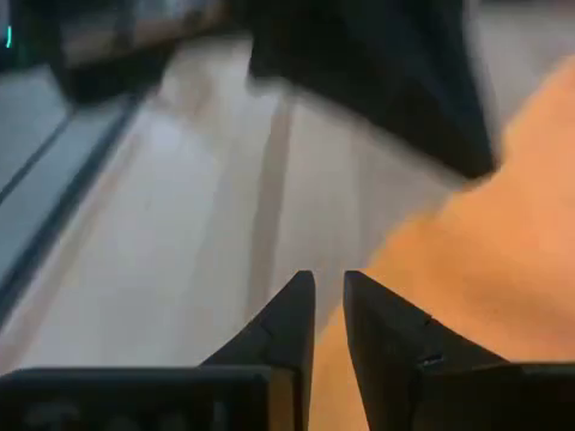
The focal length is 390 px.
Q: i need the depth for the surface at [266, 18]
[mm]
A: Its depth is about 120 mm.
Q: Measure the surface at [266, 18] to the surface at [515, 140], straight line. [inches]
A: Close to 6.8 in.
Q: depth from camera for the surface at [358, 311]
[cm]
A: Estimated at 9.0 cm.
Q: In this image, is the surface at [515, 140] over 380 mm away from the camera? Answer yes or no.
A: no
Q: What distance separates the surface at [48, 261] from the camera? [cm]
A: 22.5 cm.
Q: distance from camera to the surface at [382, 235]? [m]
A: It's about 0.192 m away.
